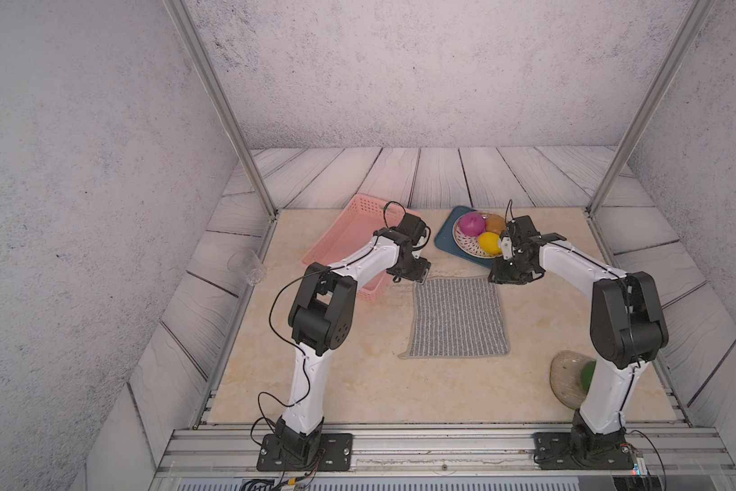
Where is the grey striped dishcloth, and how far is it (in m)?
(459, 316), 0.960 m
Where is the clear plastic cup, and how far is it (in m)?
(245, 263), 1.044 m
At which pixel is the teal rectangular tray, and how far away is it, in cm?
(445, 239), 114.3 cm
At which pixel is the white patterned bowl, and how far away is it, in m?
(470, 245), 1.119 m
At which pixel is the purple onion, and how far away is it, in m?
(472, 224), 1.108 m
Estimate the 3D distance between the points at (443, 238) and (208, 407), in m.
0.80
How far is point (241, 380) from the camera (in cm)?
85.3
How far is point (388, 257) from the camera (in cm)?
70.1
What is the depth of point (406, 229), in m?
0.82
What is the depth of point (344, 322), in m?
0.57
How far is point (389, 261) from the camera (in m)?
0.71
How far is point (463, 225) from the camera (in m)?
1.12
